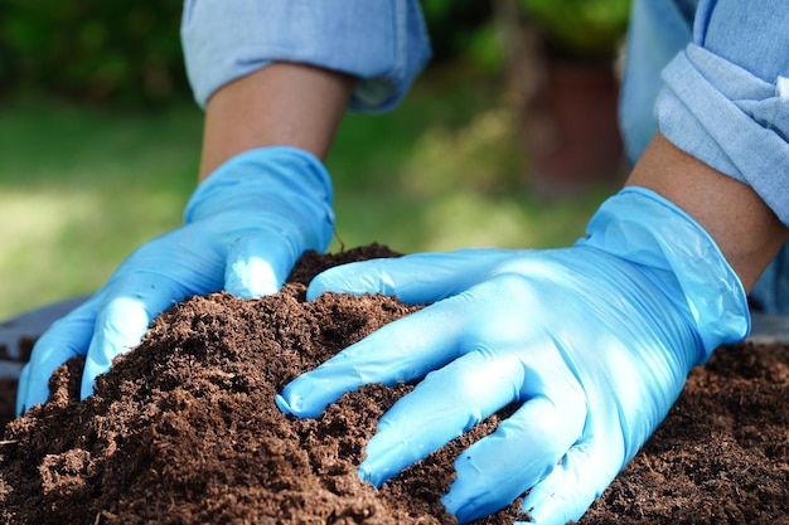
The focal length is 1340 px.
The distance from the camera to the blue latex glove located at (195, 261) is 25 inches.
